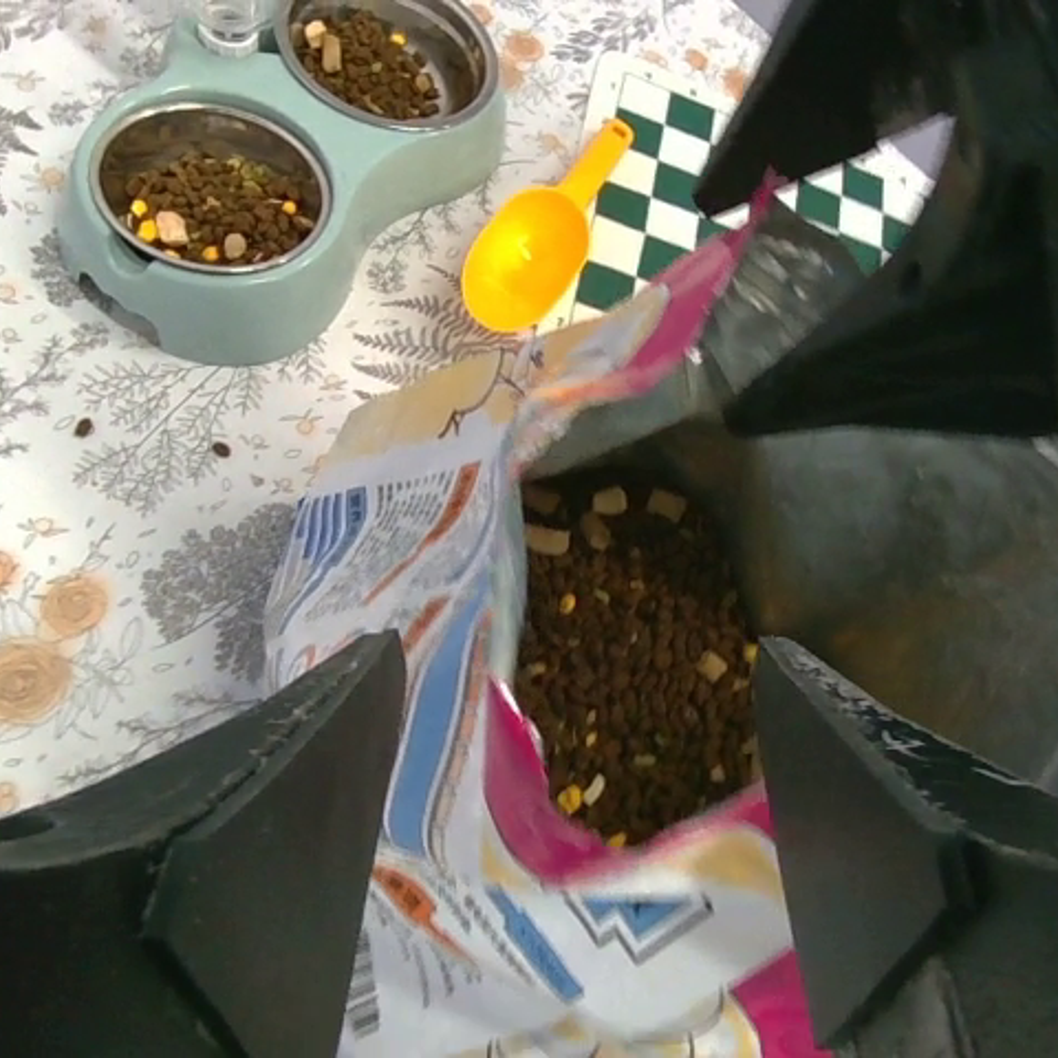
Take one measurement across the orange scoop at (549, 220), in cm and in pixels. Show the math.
True size: about 5.3 cm
Opposite edges: (516, 196), (587, 248)
Size in the image = sqrt((587 - 516)^2 + (248 - 196)^2) = 88 px
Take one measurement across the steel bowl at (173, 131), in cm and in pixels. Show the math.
True size: about 12.0 cm
Opposite edges: (93, 189), (331, 189)
Size in the image = 331 - 93 = 238 px
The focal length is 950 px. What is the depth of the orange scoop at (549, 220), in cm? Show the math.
Distance = focal length * true size / size in the image = 950 * 5.3 / 88 = 57.2 cm
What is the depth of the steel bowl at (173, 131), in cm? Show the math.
Distance = focal length * true size / size in the image = 950 * 12.0 / 238 = 47.9 cm
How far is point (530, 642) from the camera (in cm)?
37.4
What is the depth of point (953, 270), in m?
0.174
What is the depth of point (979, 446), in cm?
27.7
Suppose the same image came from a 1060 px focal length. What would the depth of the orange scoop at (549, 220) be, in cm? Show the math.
Distance = focal length * true size / size in the image = 1060 * 5.3 / 88 = 63.8 cm
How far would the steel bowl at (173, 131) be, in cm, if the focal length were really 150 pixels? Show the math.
Distance = focal length * true size / size in the image = 150 * 12.0 / 238 = 7.6 cm
